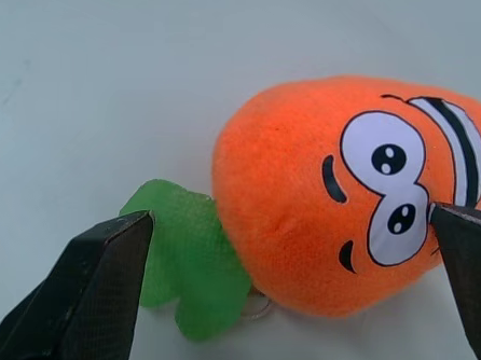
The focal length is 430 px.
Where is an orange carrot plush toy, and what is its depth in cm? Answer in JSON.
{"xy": [333, 166], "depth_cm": 10.1}
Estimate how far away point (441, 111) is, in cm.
11.8
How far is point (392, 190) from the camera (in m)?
0.103
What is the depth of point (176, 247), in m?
0.115
